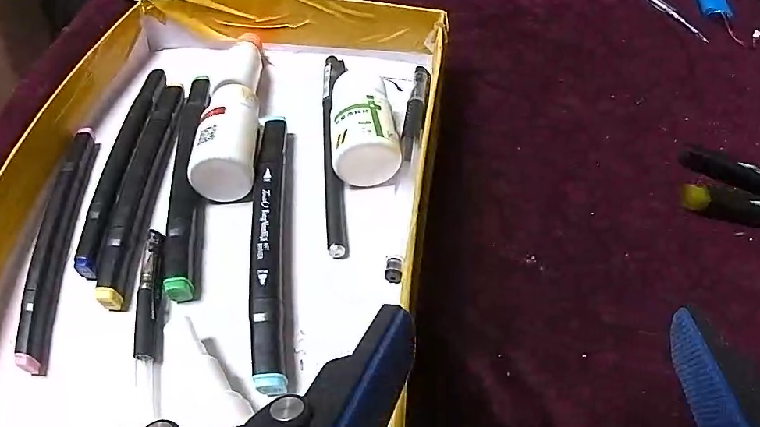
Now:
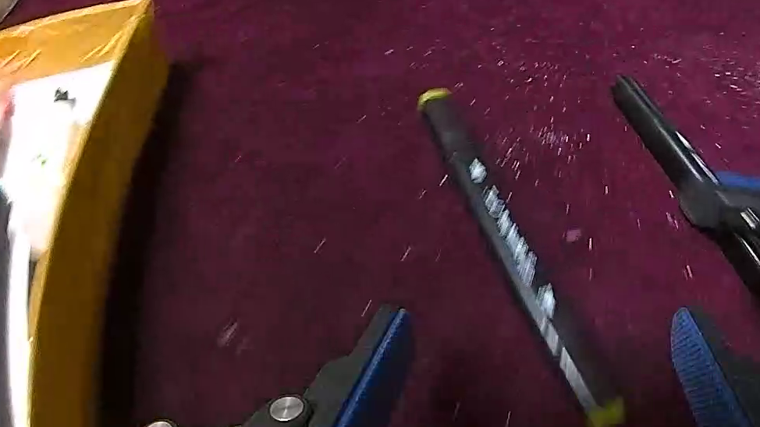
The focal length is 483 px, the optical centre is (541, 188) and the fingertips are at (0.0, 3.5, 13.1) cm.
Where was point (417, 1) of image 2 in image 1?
[622, 63]
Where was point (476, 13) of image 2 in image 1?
[665, 80]
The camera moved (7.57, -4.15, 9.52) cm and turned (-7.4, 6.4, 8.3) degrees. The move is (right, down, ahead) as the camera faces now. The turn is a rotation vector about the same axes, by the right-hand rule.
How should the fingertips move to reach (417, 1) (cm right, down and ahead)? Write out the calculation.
Match in image 1: (622, 63)
Lens distortion: too large to triangulate
Depth by eye ~ 25.4 cm
Right of the camera ~ -7.1 cm
Down from the camera ~ -10.7 cm
From the fingertips = (right, down, depth) - fingertips = (-7.1, -10.7, 25.4) - (0.0, 3.5, 13.1) = (-7.1, -14.2, 12.3) cm
Is that point where the fingertips would close? no
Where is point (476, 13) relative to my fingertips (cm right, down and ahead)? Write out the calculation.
Match in image 1: (665, 80)
Lens distortion: too large to triangulate
Depth by eye ~ 25.7 cm
Right of the camera ~ -3.7 cm
Down from the camera ~ -9.9 cm
From the fingertips = (right, down, depth) - fingertips = (-3.7, -9.9, 25.7) - (0.0, 3.5, 13.1) = (-3.7, -13.4, 12.6) cm
Is that point where the fingertips would close? no
